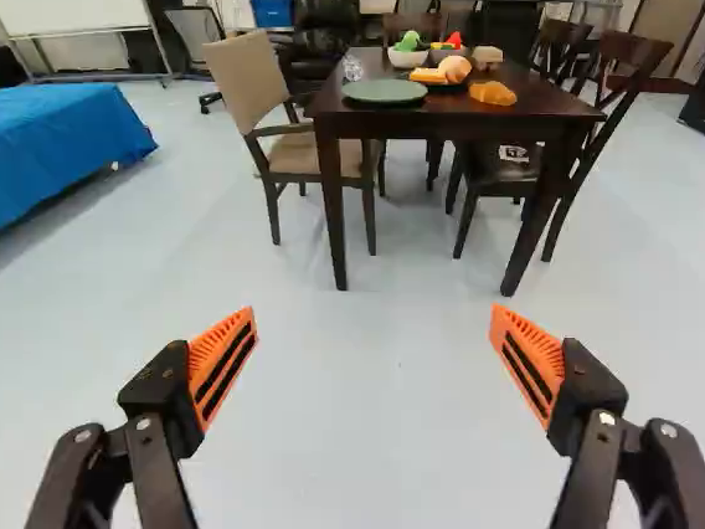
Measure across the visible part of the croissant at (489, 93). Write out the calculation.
True size ≈ 11.8 cm
Endpoints: (468, 93), (514, 93)
Size in pixels = 514 − 468 = 46 px
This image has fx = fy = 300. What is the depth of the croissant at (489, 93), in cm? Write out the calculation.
Distance from the camera = focal length × true size / size in pixels = 300 × 11.8 / 46 = 77.0 cm
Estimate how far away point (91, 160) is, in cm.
174.7
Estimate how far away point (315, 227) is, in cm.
149.0
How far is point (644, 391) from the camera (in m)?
0.905
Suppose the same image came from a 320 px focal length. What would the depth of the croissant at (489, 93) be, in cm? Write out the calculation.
Distance from the camera = focal length × true size / size in pixels = 320 × 11.8 / 46 = 82.1 cm
